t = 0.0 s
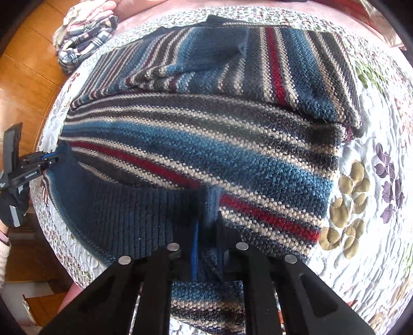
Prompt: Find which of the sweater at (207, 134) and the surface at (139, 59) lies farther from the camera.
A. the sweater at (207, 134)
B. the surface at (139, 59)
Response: B

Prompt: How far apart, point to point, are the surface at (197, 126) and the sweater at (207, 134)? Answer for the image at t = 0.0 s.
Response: 1.4 centimetres

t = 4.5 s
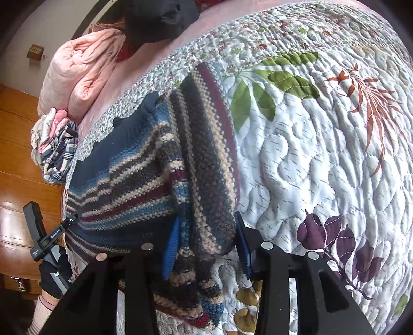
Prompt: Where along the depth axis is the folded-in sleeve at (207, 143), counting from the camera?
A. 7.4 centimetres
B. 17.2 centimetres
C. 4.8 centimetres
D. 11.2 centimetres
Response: D

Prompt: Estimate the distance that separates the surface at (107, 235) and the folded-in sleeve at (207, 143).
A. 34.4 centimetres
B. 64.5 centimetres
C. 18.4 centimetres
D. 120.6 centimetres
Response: C

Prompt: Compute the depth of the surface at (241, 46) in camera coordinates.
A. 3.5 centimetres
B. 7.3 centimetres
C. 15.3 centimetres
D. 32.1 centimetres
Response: C

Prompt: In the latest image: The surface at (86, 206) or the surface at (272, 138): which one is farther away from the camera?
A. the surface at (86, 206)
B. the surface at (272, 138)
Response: A

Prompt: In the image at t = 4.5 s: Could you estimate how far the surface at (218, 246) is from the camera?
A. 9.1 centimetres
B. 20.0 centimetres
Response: A

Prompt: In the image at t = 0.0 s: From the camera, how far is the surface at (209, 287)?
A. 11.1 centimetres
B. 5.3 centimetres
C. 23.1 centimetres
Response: A

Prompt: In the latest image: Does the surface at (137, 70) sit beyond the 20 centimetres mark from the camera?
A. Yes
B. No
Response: A

